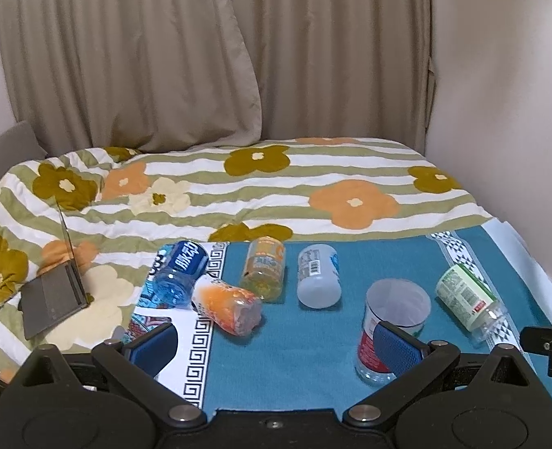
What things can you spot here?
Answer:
I can see several bottles, a blue patterned cloth, a laptop, a flowery striped bedcover, curtains and a black gripper.
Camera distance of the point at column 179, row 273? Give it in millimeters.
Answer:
395
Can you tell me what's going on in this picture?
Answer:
A black two-fingered gripper reaches over a blue surface scattered with bottles, beside a bed with a bold floral cover.
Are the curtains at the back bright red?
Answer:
No, they're greyish-beige.
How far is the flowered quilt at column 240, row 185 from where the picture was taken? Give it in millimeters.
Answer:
1073
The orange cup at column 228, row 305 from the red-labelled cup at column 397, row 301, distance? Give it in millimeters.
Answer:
195
